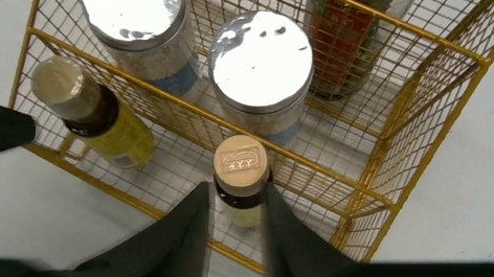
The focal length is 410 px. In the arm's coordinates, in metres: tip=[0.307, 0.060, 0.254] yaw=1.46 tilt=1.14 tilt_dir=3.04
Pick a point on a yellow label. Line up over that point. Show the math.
Yellow label: at (126, 145)
Going straight down, the gripper lands at: (249, 217)
Error right in the image ≈ -0.090 m
Error up in the image ≈ 0.052 m
Image right, in the arm's axes = (cos(yaw), sin(yaw)) = (cos(1.46), sin(1.46)) = (0.111, 0.994)
Image up, in the arm's axes = (-sin(yaw), cos(yaw)) = (-0.994, 0.111)
Move = error right × image right + error up × image up = -0.090 × (0.111, 0.994) + 0.052 × (-0.994, 0.111) = (-0.062, -0.084) m
Goal = tip + move = (0.307, 0.060) + (-0.062, -0.084) = (0.245, -0.024) m
Distance to move = √((-0.062)² + (-0.084)²) = 0.104 m
Lined up before moving (within 0.02 m)? 0.104 ≥ 0.02, so no
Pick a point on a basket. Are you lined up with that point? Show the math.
Basket: at (396, 139)
Going straight down, the gripper lands at: (249, 217)
Error right in the image ≈ 0.123 m
Error up in the image ≈ 0.075 m
Image right, in the arm's axes = (cos(yaw), sin(yaw)) = (cos(1.46), sin(1.46)) = (0.111, 0.994)
Image up, in the arm's axes = (-sin(yaw), cos(yaw)) = (-0.994, 0.111)
Move = error right × image right + error up × image up = 0.123 × (0.111, 0.994) + 0.075 × (-0.994, 0.111) = (-0.061, 0.131) m
Goal = tip + move = (0.307, 0.060) + (-0.061, 0.131) = (0.246, 0.191) m
Distance to move = √((-0.061)² + 0.131²) = 0.145 m
Lined up (within 0.02 m)? 0.145 ≥ 0.02, so no
